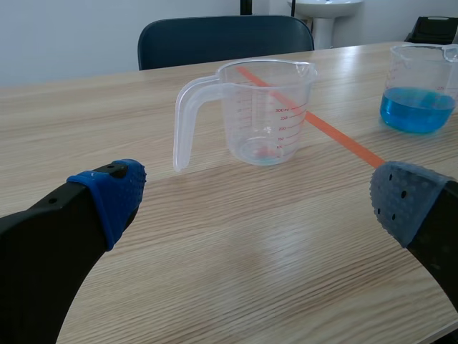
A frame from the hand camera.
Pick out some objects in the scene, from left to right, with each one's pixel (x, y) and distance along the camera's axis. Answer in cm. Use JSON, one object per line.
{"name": "black plastic object", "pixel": [48, 249], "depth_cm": 6.6}
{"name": "black plastic object", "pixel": [164, 43], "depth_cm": 64.5}
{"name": "clear plastic measuring cup", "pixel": [265, 102], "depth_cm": 23.5}
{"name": "orange tape strip", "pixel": [369, 157], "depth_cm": 30.3}
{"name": "blue liquid", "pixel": [418, 110], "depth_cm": 32.6}
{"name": "black plastic object", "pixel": [418, 206], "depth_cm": 8.2}
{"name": "clear plastic measuring cup", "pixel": [421, 92], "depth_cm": 31.5}
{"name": "black plastic object", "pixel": [426, 30], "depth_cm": 210.9}

